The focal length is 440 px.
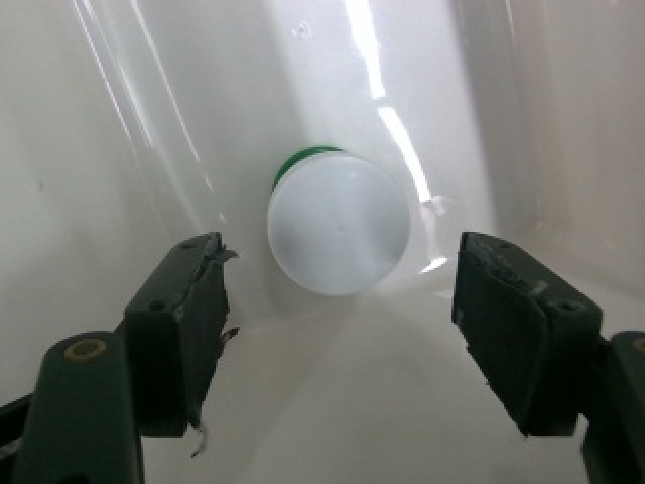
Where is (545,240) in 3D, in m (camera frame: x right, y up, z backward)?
(0.093, 0.000, -0.186)

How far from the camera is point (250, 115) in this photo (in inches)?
6.55

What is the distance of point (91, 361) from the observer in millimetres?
62

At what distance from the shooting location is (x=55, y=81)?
142mm

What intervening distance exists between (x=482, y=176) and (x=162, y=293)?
145 mm

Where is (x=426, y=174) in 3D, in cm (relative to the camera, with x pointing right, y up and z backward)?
(4.1, 2.7, -17.8)

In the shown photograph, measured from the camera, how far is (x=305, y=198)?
123 millimetres

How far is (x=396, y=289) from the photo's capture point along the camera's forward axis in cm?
18.9

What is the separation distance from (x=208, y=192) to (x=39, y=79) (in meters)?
0.067

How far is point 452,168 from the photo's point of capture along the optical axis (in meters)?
0.178

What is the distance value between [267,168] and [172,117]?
0.040 metres

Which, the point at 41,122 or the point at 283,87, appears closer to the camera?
the point at 41,122

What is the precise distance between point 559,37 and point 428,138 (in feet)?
0.189

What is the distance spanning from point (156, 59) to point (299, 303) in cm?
11.1

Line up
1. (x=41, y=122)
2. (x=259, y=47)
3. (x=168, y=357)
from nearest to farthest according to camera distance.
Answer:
(x=168, y=357) → (x=41, y=122) → (x=259, y=47)

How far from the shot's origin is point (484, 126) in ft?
0.572

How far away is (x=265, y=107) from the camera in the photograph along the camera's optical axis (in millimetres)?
166

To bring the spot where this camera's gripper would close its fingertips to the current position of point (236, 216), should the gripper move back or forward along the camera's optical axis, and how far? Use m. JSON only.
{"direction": "forward", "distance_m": 0.063}

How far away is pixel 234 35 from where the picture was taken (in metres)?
0.158

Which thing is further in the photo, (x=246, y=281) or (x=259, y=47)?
(x=246, y=281)

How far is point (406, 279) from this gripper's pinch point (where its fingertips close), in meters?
0.083

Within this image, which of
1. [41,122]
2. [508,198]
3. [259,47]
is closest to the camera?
[41,122]

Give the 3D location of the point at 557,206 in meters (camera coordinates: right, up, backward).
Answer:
(0.097, 0.015, -0.185)

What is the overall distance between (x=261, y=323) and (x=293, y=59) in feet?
0.354

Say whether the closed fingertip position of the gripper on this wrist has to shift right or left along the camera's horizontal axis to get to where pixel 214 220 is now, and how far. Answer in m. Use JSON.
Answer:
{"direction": "left", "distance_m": 0.048}

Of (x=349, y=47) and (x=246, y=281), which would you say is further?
(x=246, y=281)

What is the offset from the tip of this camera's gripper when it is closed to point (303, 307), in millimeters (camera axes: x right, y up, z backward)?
(-13, -22, -76)
